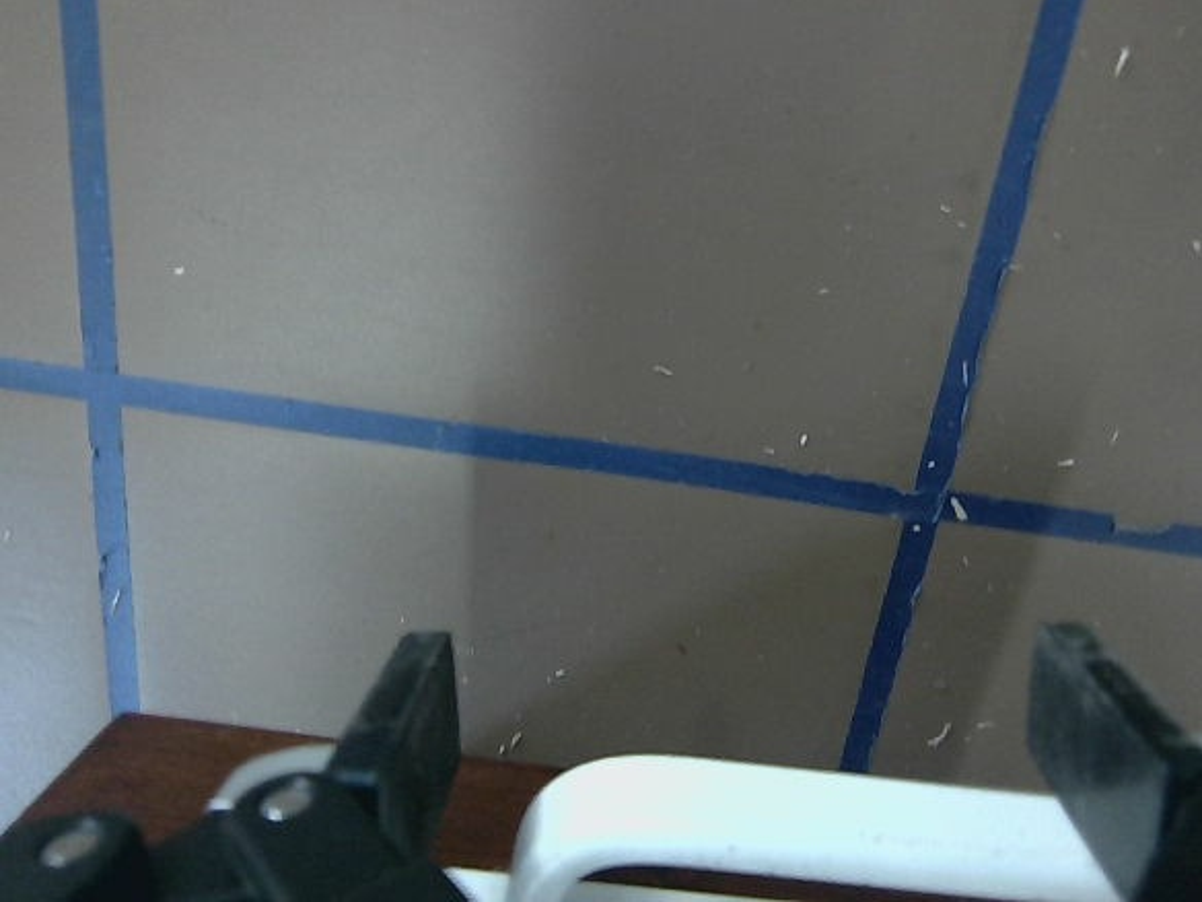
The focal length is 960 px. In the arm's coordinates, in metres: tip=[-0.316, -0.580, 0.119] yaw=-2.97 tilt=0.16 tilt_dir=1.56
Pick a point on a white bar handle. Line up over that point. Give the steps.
White bar handle: at (822, 812)
Where the gripper would land: (736, 394)
Offset right in the picture ~ 0.013 m
Offset up in the picture ~ -0.026 m
Picture right, in the arm's axes = (cos(yaw), sin(yaw)) = (cos(-2.97), sin(-2.97)) = (-0.985, -0.171)
Picture up, in the arm's axes = (-sin(yaw), cos(yaw)) = (0.171, -0.985)
Move = offset right * picture right + offset up * picture up = 0.013 * (-0.985, -0.171) + (-0.026) * (0.171, -0.985) = (-0.017, 0.023) m
New position = tip + move = (-0.316, -0.580) + (-0.017, 0.023) = (-0.333, -0.557) m
Length of the move = sqrt((-0.017)**2 + 0.023**2) = 0.029 m
Already lined up (within 0.02 m)? 0.029 >= 0.02, so no
